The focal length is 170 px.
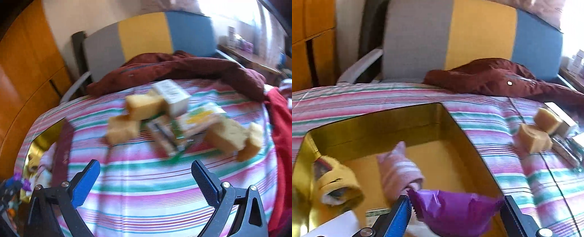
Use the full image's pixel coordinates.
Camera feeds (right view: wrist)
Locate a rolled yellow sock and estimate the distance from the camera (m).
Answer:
(339, 184), 0.189 m

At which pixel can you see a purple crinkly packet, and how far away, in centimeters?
(456, 216), 9.5 centimeters

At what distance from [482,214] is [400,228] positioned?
51 millimetres

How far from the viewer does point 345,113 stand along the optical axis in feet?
1.275

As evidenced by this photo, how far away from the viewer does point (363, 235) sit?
6.4 centimetres

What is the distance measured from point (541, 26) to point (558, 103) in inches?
26.86

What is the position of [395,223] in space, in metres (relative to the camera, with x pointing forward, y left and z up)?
(0.080, 0.025, -0.055)

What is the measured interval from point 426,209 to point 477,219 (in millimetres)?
33

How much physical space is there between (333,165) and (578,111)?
751mm

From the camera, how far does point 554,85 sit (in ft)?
1.649

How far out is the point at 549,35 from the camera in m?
0.878

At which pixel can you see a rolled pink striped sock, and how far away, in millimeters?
(400, 172), 209 millimeters

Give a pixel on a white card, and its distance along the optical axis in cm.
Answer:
(329, 229), 14.9 cm

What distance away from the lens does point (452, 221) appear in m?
0.094

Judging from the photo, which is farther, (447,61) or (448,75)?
(447,61)

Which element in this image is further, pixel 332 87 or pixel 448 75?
pixel 332 87

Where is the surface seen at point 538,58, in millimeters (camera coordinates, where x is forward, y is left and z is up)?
(932, -616, 415)

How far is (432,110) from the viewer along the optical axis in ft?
1.111

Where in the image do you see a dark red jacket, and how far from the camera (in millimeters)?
[504,75], 460 millimeters

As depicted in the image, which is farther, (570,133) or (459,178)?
(570,133)

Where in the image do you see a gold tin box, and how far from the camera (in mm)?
[474, 153], 240 mm

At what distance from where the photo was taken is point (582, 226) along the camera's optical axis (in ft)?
0.562

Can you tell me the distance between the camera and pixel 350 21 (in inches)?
42.60
